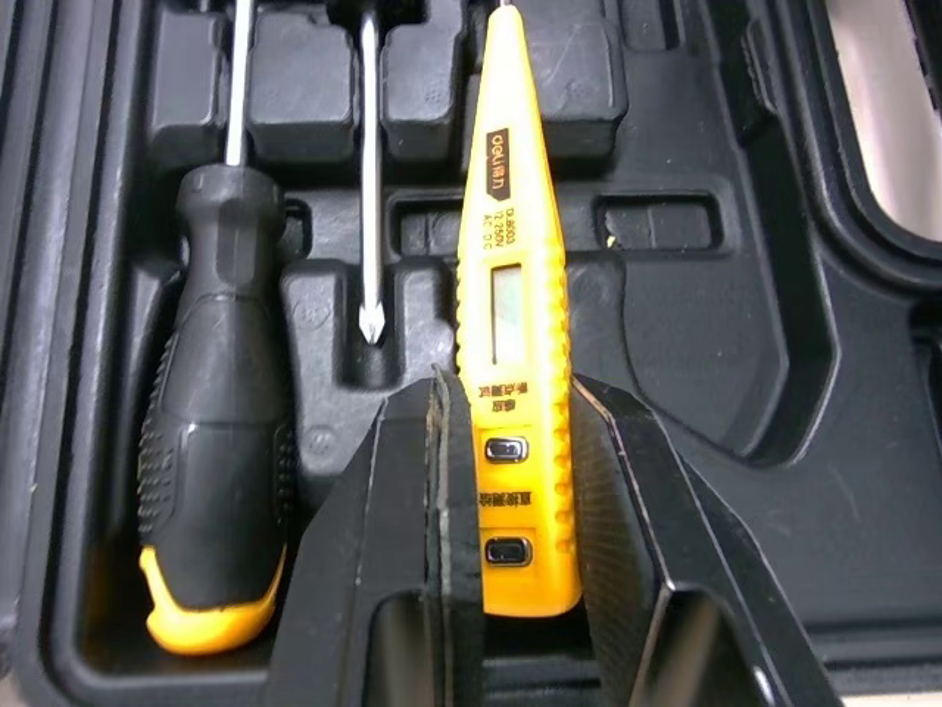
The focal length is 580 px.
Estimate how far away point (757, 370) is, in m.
0.116
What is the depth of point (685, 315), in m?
0.118
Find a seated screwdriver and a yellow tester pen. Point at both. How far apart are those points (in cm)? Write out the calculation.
Seated screwdriver: at (212, 444), depth ≈ 9.5 cm
Yellow tester pen: at (508, 293), depth ≈ 9.6 cm
Offset across the image ≈ 5.5 cm
Depth offset = 9.6 − 9.5 = 0.1 cm
Straight-line distance = √(offset across the image² + depth offset²) = √(5.5² + 0.1²) = 5.5 cm
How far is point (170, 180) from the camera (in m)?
0.118
